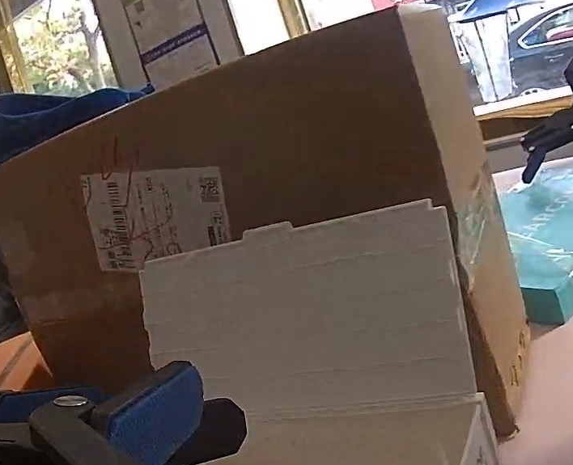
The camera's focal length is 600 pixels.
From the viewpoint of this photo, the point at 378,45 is 0.320m away.
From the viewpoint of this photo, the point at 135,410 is 0.108m away.
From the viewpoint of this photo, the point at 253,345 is 0.361m away.
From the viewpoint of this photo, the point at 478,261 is 0.372m away.
